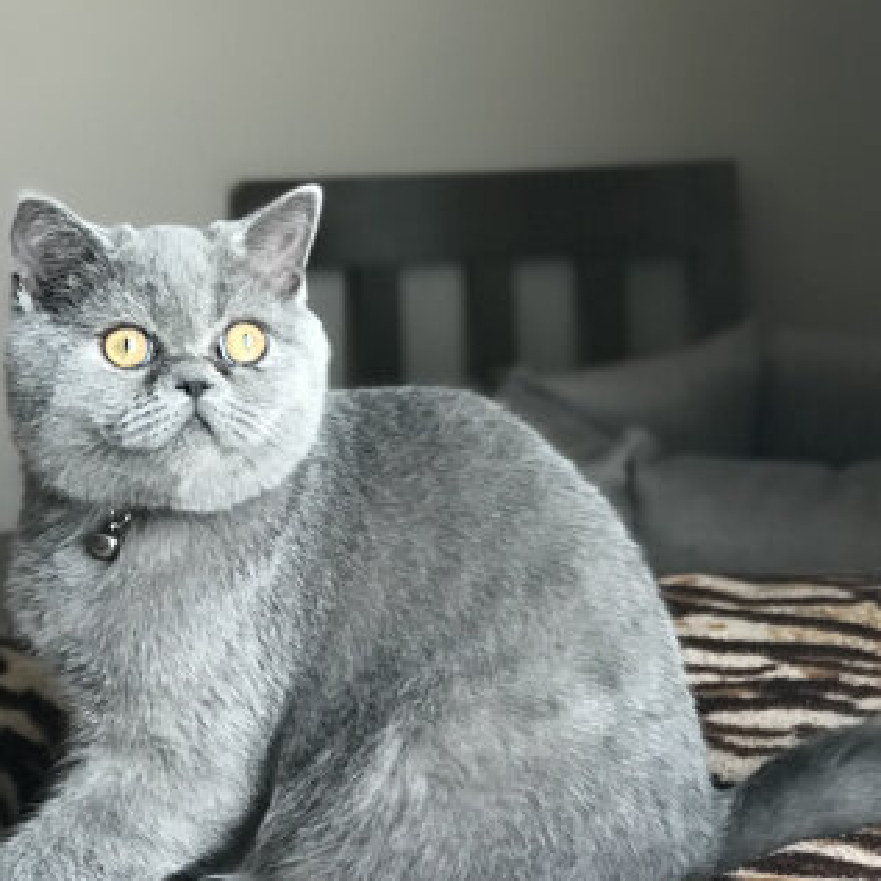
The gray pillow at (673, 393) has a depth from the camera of 337.7 cm.
